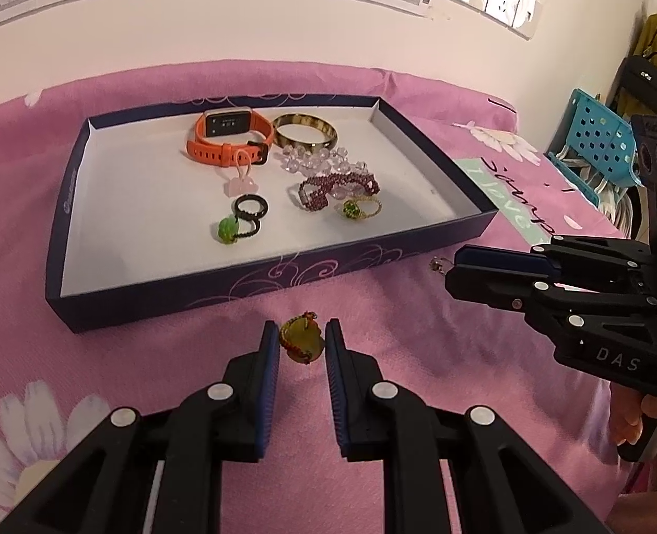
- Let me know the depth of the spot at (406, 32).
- 13.5 in.
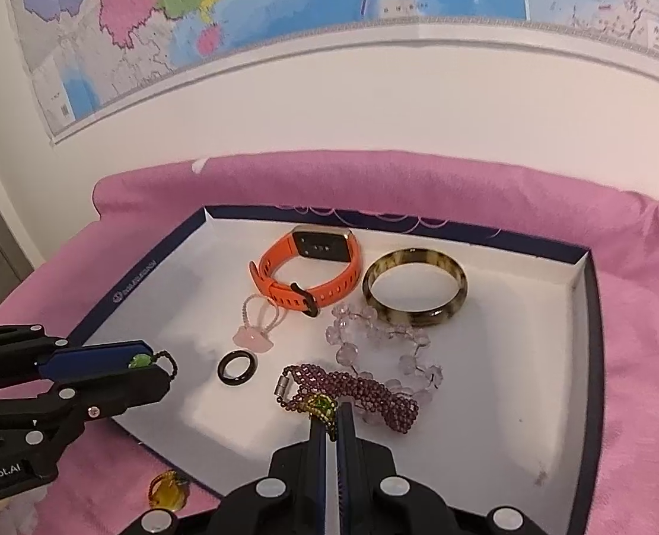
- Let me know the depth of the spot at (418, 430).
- 5.7 in.
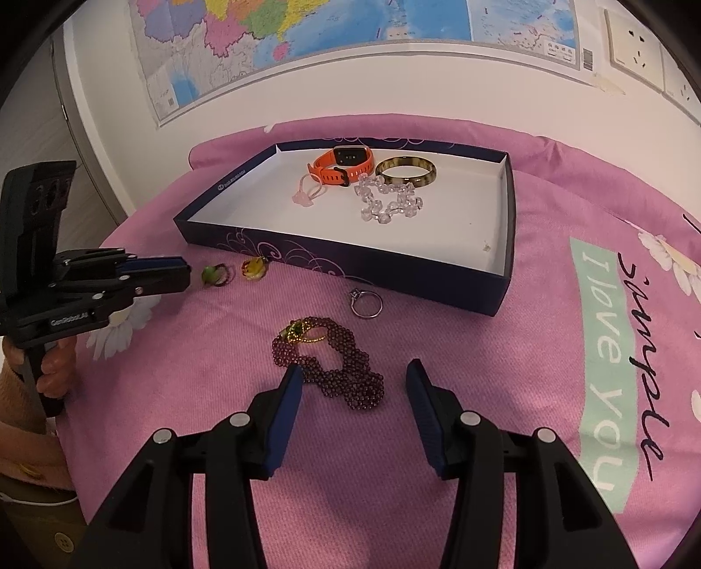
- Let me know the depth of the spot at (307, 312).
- 6.3 in.
